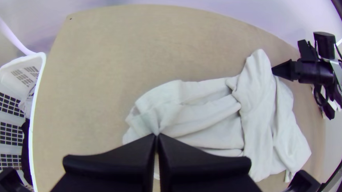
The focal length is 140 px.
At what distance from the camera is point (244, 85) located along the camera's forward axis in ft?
0.79

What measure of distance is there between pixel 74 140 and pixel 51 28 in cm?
51.3

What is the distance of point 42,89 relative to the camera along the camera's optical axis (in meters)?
0.20

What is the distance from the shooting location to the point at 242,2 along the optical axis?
344 mm

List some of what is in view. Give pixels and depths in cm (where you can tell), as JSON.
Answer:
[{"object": "white basket", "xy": [11, 119]}, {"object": "t-shirt", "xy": [208, 115], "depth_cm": 21.4}]

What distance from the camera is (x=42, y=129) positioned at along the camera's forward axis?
7.11 inches

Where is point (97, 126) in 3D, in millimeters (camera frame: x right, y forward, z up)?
(-127, 207, -54)

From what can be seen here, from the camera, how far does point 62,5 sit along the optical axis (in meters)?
0.27

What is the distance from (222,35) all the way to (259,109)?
0.20 m

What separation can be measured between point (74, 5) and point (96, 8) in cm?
13.0

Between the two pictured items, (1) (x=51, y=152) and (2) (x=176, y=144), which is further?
(1) (x=51, y=152)

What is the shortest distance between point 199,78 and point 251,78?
0.384 ft

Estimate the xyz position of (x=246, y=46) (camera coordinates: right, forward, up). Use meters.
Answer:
(0.213, 0.315, 0.139)

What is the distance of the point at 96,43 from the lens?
0.831 feet

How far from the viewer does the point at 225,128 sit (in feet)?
0.73

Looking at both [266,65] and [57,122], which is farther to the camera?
[266,65]

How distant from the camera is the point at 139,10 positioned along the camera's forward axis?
0.977ft

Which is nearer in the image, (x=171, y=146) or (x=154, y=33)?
(x=171, y=146)
